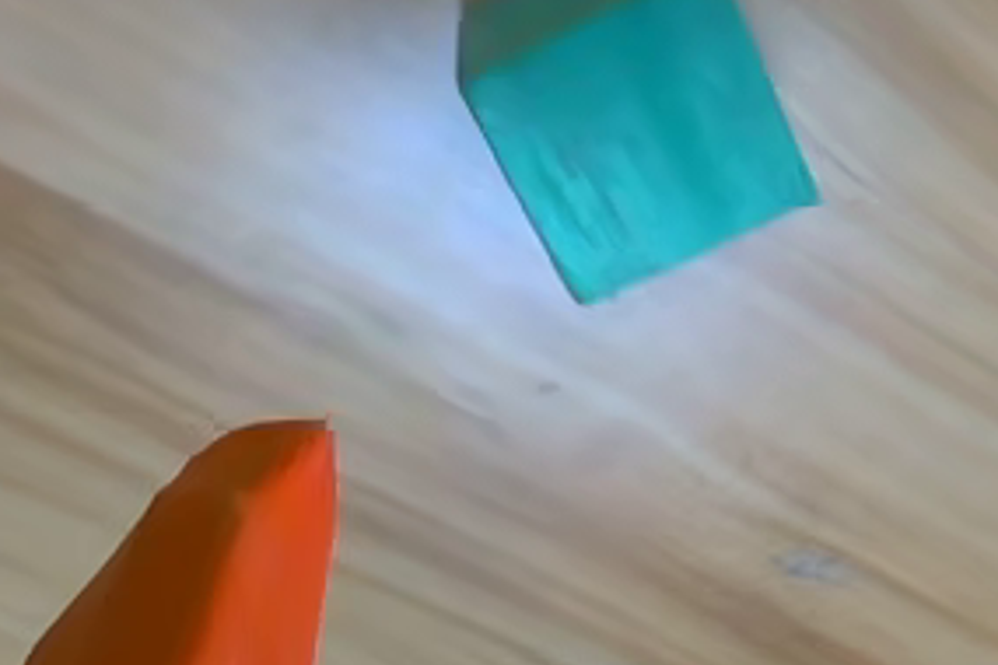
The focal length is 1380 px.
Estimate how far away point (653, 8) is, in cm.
19.1
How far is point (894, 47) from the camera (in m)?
0.24
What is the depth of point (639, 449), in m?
0.27
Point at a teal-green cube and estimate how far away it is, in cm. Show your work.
Pixel: (618, 92)
Opposite edges: (502, 166), (756, 48)
Size in the image = √((756 − 502)² + (166 − 48)²) = 280 px
Physical size ≈ 4.0 cm
Distance = focal length × physical size / size in the image = 1380 × 4.0 / 280 = 19.7 cm
